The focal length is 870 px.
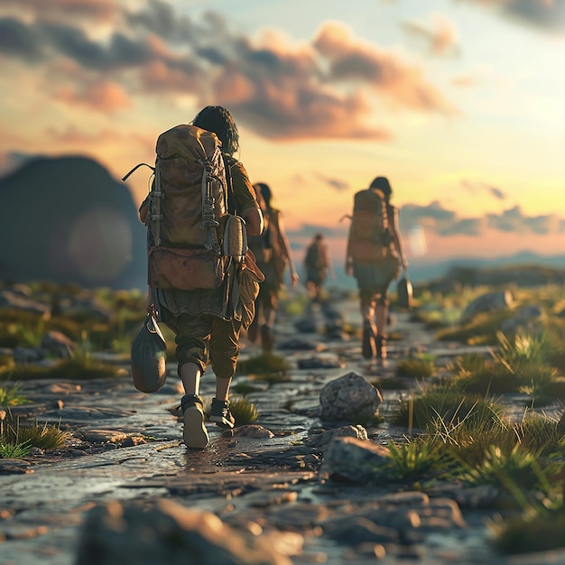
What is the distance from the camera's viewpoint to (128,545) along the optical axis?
7.69 feet

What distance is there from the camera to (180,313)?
6.18 m

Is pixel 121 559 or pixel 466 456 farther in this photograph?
pixel 466 456

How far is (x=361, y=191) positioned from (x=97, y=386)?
16.5 feet

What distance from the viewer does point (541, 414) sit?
6.94 meters

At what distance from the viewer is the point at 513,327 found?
16.5 metres

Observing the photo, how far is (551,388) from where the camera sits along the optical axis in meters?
8.48

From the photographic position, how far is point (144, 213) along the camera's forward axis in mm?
6293

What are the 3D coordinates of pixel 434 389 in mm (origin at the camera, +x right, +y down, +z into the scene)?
(1371, 964, 7809)

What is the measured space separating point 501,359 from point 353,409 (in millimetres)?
3058

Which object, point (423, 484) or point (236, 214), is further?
point (236, 214)

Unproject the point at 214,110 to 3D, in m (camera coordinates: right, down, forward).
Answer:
(-0.51, -1.30, 6.54)

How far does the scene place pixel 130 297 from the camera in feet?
122

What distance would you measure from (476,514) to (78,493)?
6.44 feet

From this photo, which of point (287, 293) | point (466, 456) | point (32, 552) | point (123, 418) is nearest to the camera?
point (32, 552)

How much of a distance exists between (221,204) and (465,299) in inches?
1002

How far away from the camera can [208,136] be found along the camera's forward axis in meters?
6.09

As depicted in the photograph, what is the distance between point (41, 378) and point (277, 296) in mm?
4215

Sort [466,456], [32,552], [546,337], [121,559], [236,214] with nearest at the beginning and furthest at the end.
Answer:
[121,559], [32,552], [466,456], [236,214], [546,337]

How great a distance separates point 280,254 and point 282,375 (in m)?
2.65

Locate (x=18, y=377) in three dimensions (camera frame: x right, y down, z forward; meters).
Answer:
(-3.29, 1.19, 10.79)

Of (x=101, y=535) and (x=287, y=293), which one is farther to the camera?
(x=287, y=293)

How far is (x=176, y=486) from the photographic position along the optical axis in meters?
4.39
